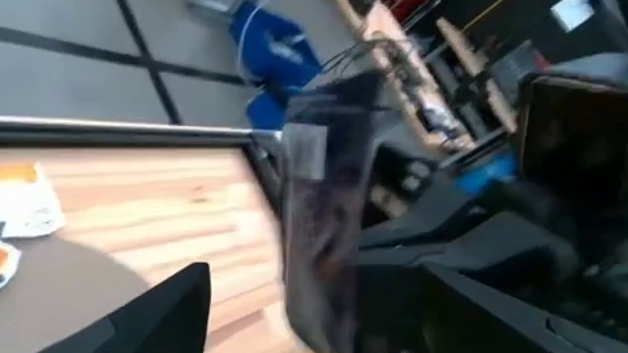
forward TCP travel left to the orange-and-white sachet at column 24, row 205: 11 in
the orange-and-white sachet at column 24, row 205 left-right offset from the fingertips: 10 in to the left
